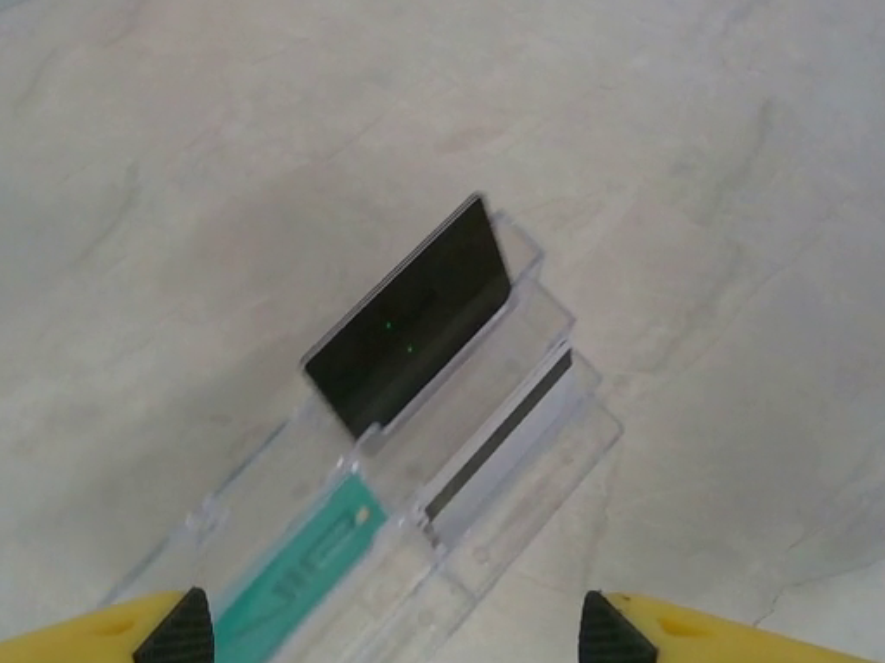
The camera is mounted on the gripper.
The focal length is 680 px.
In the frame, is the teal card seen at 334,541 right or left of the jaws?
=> left
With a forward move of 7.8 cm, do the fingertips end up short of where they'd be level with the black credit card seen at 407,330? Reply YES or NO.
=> YES
